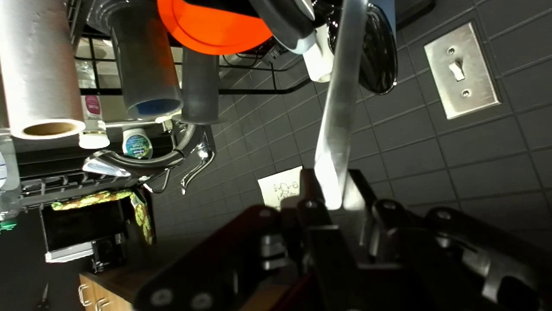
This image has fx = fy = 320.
Q1. What's the depth to the light switch at (x=453, y=52)? Report lengths in mm. No need to be exact.
A1. 425

Q2. How long is the light switch at (x=453, y=52) in reality? Report lengths in mm. No need to be exact.
A2. 111

